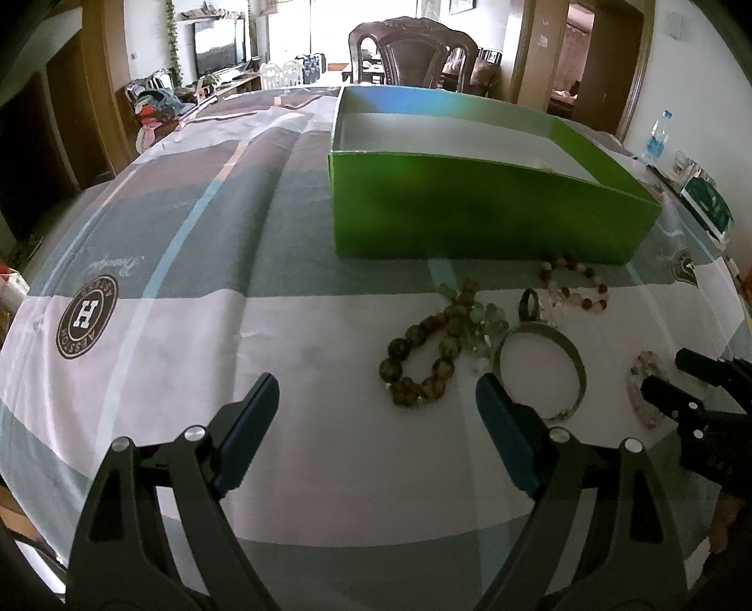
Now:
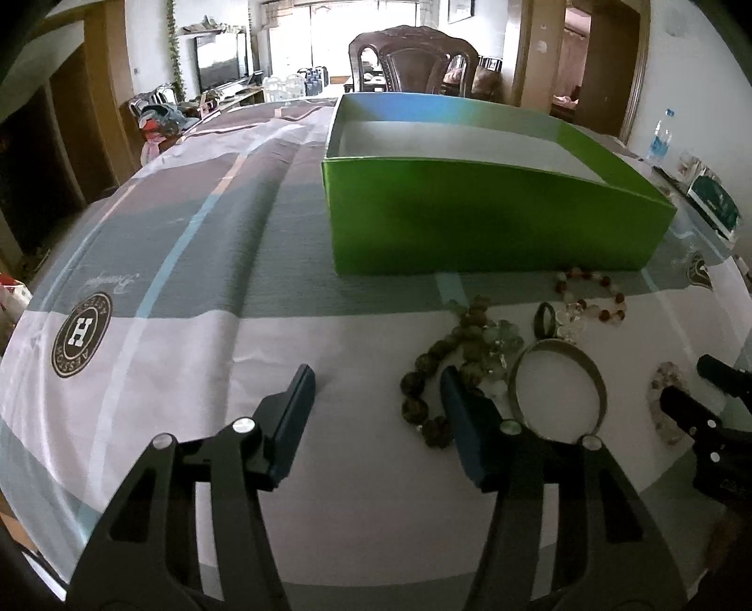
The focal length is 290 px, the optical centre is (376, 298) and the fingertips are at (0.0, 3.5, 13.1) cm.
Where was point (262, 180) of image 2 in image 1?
[264, 167]
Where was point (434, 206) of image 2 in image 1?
[430, 196]
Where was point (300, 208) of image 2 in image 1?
[301, 193]
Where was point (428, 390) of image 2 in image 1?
[412, 359]
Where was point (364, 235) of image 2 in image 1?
[362, 221]
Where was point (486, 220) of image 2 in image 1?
[477, 211]
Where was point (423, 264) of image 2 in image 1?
[417, 249]
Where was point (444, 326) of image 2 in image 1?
[435, 307]
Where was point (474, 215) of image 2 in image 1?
[466, 205]
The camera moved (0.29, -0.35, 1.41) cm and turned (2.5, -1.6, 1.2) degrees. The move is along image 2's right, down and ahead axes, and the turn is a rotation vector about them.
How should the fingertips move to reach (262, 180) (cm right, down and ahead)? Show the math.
In image 1: (264, 167)
Lens distortion: too large to triangulate
Depth ≈ 25.4 cm
Right of the camera ≈ -11.3 cm
Down from the camera ≈ -11.6 cm
From the fingertips = (right, down, depth) - fingertips = (-11.3, -11.6, 25.4) - (0.0, 3.5, 13.1) = (-11.3, -15.1, 12.3) cm
Is that point where the fingertips would close? no
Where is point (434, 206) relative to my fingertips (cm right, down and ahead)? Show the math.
In image 1: (430, 196)
Lens distortion: small
With the camera's turn undone = (430, 196) rotated by (-2.5, 1.6, -1.2) degrees = (436, 208)
Parallax in x = 436 - 434 = 2 px, too small to triangulate
Depth ≈ 13.7 cm
Right of the camera ≈ 2.9 cm
Down from the camera ≈ -4.6 cm
From the fingertips = (right, down, depth) - fingertips = (2.9, -4.6, 13.7) - (0.0, 3.5, 13.1) = (2.9, -8.1, 0.6) cm
Is that point where the fingertips would close? no
